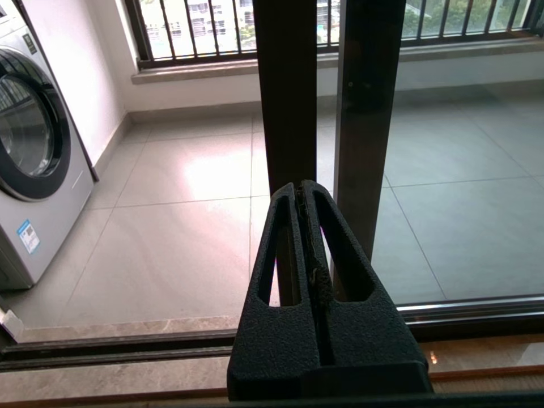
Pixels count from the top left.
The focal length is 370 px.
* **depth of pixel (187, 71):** 2.18 m
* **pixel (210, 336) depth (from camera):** 1.02 m
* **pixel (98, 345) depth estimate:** 1.02 m
